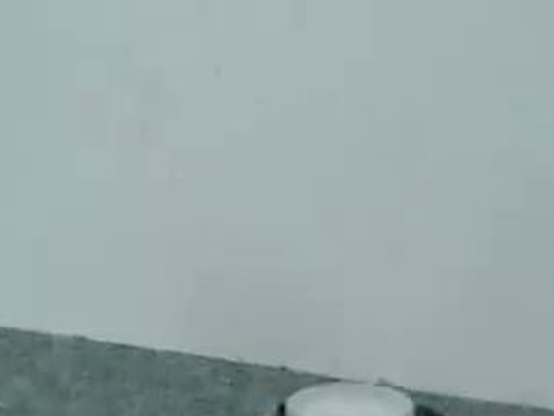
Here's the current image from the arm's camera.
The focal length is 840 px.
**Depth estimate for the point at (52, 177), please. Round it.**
45 cm

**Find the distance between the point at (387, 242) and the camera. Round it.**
48 cm

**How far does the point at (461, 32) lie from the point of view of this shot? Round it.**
43 cm

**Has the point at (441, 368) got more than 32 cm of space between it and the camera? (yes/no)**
yes

